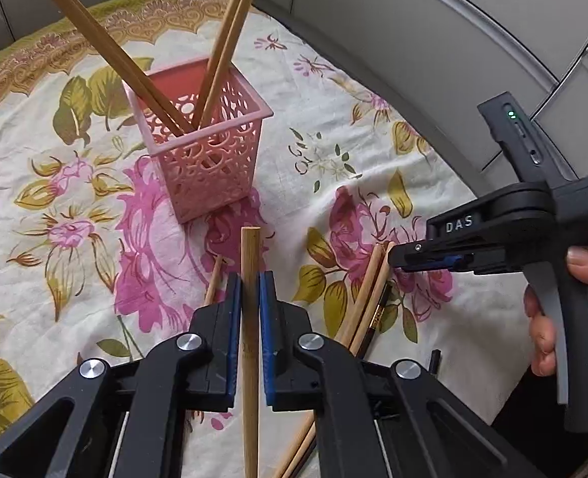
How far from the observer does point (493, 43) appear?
450mm

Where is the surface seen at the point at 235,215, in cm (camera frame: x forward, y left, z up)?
(25.6, 4.8, 1.9)

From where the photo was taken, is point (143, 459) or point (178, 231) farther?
point (178, 231)

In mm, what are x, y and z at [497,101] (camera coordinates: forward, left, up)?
(161, -140, 85)

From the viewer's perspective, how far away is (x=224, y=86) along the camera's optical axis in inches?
8.11

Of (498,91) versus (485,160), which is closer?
(498,91)

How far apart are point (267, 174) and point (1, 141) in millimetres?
309

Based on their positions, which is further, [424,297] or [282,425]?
[424,297]

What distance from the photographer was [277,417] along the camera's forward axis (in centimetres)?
20.1

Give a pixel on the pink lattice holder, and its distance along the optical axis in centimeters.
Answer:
[202,151], 17.8 centimeters

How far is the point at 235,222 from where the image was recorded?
25.4cm

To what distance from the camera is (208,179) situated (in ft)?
0.680

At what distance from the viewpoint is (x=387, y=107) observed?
1.145ft

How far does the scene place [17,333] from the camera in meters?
0.170

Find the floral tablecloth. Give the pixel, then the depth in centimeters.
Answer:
[15, 189], 21.1 centimeters

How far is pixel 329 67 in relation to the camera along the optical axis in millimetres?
362

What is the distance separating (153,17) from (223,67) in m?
0.308

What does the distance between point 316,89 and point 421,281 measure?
0.795ft

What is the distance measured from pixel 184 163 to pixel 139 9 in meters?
0.392
